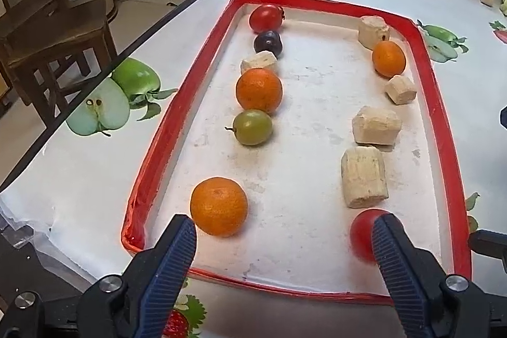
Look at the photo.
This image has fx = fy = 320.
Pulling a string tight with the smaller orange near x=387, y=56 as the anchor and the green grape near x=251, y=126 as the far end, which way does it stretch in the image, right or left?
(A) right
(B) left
(B)
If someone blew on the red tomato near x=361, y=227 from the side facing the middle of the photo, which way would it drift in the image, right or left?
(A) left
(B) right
(B)
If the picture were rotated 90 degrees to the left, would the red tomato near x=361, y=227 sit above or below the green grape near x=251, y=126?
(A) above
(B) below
(A)
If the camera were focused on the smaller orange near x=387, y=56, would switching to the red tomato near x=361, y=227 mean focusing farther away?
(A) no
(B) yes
(A)
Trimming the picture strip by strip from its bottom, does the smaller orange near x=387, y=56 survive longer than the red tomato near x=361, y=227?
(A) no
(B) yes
(B)
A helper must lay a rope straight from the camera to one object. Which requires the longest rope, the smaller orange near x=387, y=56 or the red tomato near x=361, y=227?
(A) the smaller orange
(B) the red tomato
(A)
